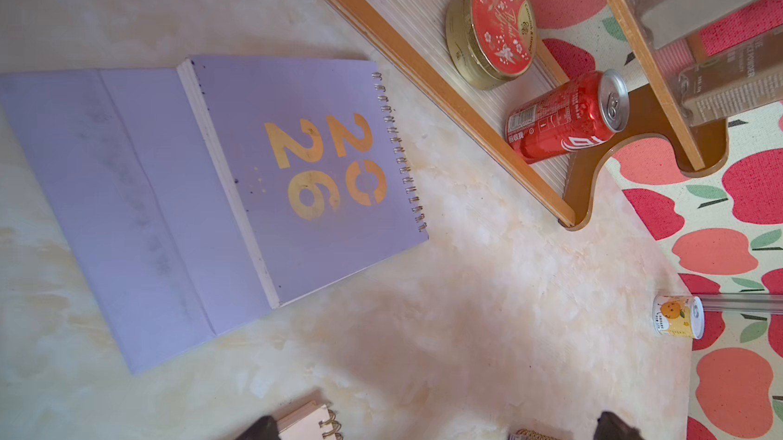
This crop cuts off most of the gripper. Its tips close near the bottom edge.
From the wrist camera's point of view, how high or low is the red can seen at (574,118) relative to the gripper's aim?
0.062 m up

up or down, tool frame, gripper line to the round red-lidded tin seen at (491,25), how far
0.138 m up

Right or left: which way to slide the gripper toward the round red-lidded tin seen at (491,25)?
Right

